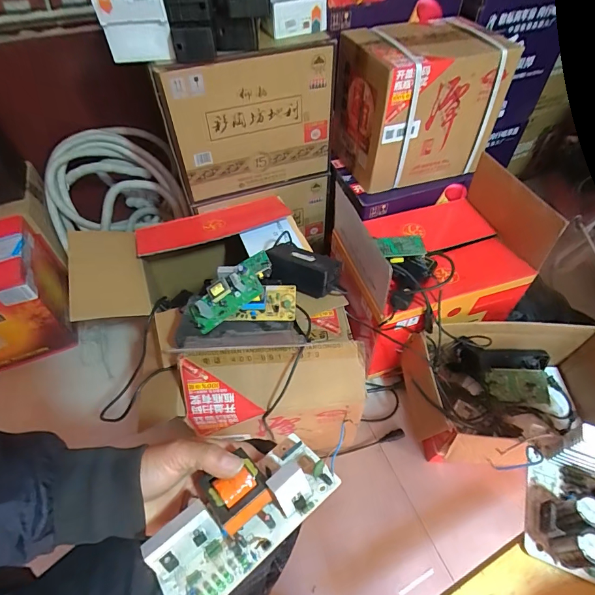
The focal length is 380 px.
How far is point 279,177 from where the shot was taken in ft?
3.28

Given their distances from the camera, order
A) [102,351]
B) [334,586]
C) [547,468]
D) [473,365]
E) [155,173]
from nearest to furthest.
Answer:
[547,468] < [334,586] < [473,365] < [102,351] < [155,173]

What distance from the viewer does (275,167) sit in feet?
3.21

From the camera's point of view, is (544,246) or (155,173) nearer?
(544,246)

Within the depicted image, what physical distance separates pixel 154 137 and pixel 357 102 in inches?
24.96

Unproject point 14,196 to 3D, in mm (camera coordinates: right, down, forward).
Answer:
(-741, -264, 992)

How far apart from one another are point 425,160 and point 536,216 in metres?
0.28

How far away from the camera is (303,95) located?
86.0cm

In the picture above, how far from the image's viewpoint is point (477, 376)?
36.58 inches

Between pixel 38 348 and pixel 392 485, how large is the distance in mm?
950

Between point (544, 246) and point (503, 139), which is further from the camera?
point (503, 139)

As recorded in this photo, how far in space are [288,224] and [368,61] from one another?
0.39 meters

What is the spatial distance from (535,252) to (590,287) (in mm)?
402

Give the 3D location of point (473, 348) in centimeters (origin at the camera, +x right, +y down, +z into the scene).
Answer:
(39.3, 11.4, 84.5)

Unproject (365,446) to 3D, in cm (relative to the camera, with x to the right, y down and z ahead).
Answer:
(15.8, 34.9, 88.7)

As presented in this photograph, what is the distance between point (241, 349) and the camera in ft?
2.03

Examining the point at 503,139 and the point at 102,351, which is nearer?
the point at 102,351

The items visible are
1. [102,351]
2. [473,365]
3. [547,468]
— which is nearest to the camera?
[547,468]

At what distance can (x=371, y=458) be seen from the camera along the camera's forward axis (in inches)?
34.25

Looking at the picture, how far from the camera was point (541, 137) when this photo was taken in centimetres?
134.9

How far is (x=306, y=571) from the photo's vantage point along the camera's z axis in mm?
748

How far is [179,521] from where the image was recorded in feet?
1.03

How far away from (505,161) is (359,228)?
78.6cm
